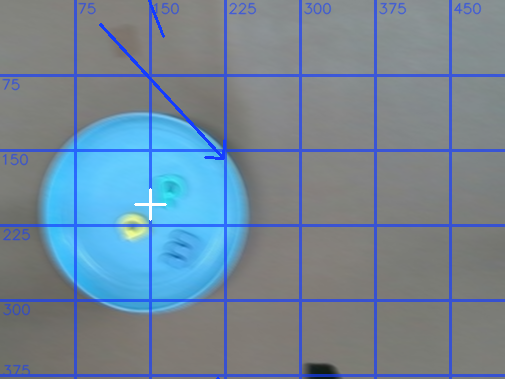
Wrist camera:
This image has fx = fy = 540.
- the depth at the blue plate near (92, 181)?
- 0.519 m
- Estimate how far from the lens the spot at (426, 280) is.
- 0.581 m
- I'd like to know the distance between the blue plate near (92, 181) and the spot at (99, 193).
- 0.014 m
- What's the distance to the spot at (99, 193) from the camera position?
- 0.523 m
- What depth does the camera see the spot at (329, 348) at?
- 0.580 m
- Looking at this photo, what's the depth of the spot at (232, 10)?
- 0.517 m
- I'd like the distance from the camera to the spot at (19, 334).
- 0.540 m
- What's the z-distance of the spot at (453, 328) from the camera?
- 0.592 m
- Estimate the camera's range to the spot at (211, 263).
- 0.539 m
